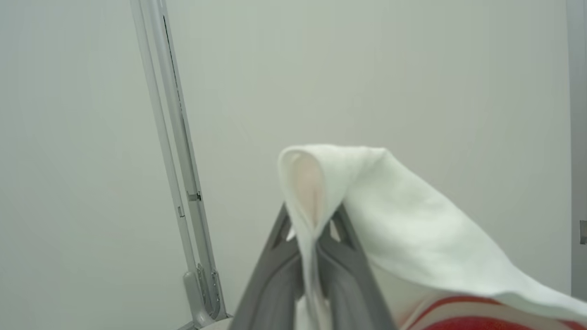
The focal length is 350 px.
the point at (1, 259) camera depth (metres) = 0.70
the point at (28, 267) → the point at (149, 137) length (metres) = 0.41
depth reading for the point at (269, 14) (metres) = 0.69
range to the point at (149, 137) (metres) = 0.95
